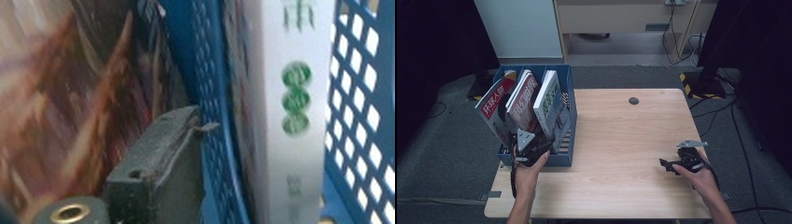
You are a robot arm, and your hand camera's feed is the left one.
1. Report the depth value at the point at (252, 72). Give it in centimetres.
10.1 centimetres.
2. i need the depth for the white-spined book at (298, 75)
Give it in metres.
0.091 metres.
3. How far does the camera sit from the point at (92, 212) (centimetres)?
6.8 centimetres.
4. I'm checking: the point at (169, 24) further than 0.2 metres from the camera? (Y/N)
Y.
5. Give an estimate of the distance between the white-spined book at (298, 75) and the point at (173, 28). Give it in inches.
8.3 inches.
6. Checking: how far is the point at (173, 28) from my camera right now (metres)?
0.290 metres.
